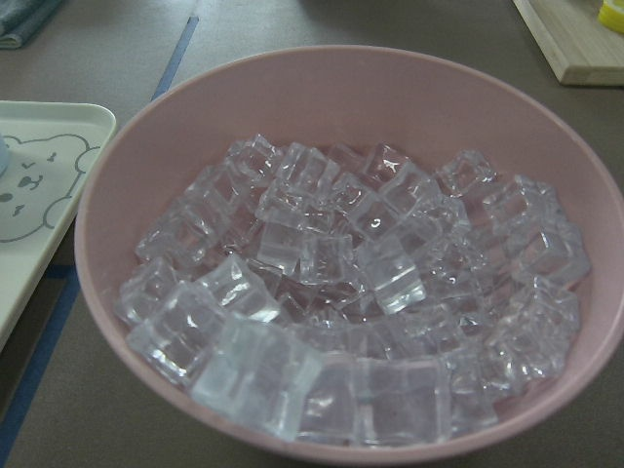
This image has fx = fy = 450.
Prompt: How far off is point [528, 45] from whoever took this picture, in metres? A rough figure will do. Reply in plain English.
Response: About 0.43 m from the camera.

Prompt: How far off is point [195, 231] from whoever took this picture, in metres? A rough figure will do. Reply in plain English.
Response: About 0.21 m from the camera.

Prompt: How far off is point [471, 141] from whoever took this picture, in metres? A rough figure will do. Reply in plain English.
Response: About 0.23 m from the camera.

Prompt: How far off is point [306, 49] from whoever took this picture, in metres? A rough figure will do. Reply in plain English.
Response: About 0.23 m from the camera.

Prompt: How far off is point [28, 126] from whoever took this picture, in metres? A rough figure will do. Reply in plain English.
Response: About 0.35 m from the camera.

